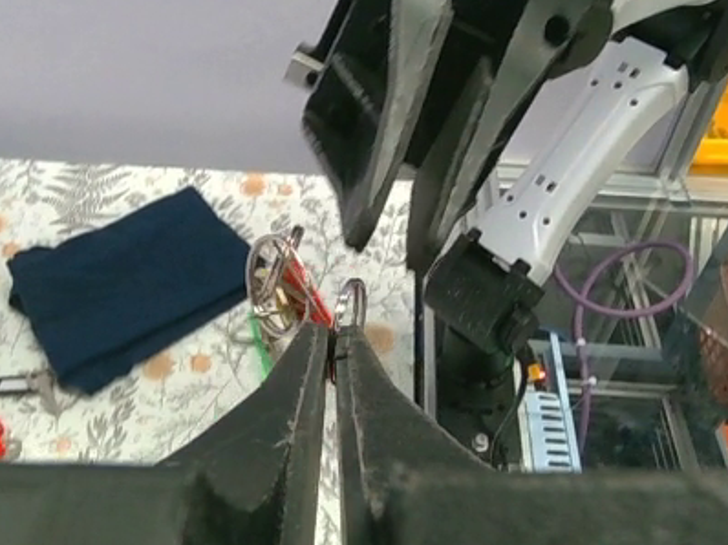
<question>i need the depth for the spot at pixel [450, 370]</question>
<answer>64 cm</answer>
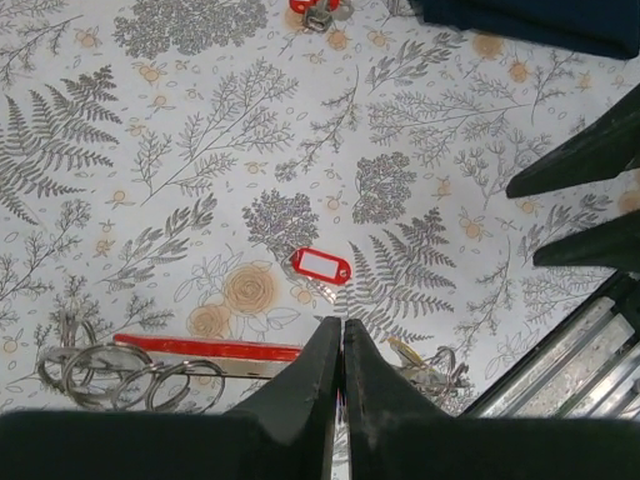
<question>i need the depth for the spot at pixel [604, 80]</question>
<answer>46 cm</answer>
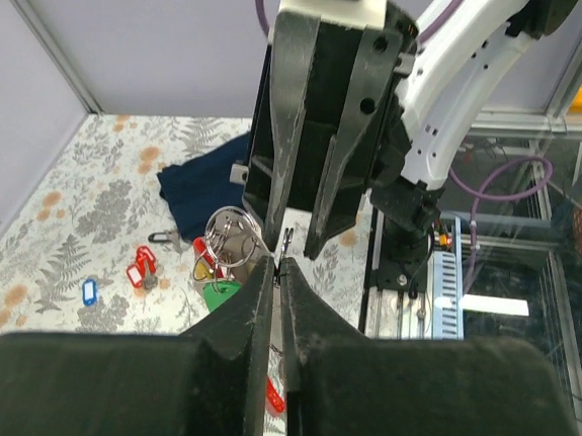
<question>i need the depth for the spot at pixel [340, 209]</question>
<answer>21 cm</answer>
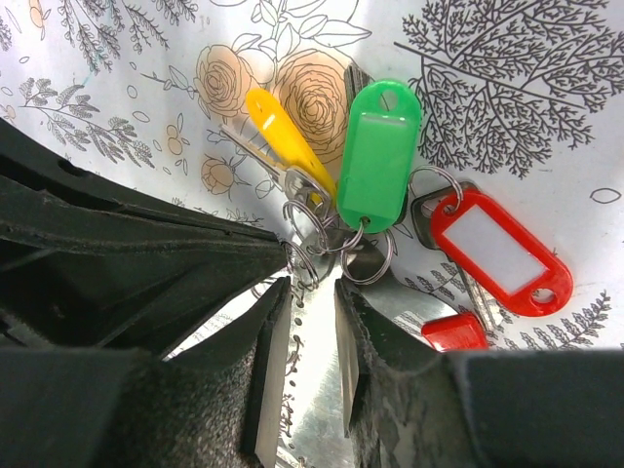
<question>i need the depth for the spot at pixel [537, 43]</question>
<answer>10 cm</answer>
